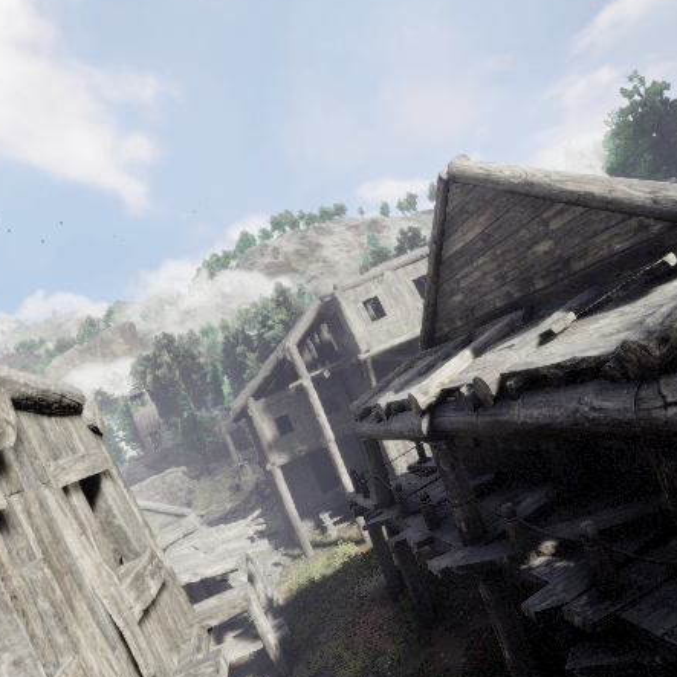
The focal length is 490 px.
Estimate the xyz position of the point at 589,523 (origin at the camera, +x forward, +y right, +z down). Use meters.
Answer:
(5.45, 2.79, 2.08)

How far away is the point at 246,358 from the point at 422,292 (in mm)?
56445

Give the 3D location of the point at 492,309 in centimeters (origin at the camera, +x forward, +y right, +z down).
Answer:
(981, 302, -54)

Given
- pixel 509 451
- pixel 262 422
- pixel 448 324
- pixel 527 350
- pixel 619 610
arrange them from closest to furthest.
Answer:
pixel 619 610, pixel 527 350, pixel 509 451, pixel 448 324, pixel 262 422

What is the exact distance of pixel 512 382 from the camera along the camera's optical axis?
6021mm

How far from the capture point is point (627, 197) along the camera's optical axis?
6.29m

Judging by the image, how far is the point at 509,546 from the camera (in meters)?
7.15

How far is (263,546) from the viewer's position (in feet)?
49.5

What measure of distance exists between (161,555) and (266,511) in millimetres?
27466

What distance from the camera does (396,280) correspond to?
20.4 metres

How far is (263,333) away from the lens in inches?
2584

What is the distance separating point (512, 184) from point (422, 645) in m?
10.5

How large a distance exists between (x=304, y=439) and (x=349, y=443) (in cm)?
338

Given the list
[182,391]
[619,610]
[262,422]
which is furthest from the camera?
[182,391]

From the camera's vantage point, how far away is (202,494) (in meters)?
41.4

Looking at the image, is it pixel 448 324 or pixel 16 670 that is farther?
pixel 448 324

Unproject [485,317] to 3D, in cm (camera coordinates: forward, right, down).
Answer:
(1015, 298, -40)

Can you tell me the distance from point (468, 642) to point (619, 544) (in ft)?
19.9

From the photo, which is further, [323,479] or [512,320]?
[323,479]

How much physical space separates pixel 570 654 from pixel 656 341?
11.7ft

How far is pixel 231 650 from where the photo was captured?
14327 millimetres

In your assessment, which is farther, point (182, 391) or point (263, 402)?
point (182, 391)

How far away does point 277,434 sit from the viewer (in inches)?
898
